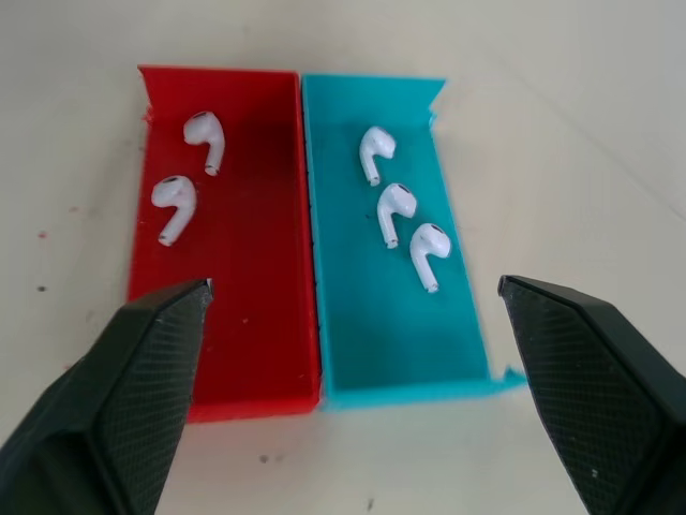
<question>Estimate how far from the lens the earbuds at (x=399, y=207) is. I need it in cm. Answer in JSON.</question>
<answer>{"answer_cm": 21.9}</answer>
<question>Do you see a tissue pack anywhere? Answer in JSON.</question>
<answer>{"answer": false}</answer>
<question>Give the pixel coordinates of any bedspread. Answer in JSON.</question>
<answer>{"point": null}</answer>
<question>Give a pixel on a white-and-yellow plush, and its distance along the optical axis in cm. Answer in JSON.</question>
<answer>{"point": null, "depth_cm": null}</answer>
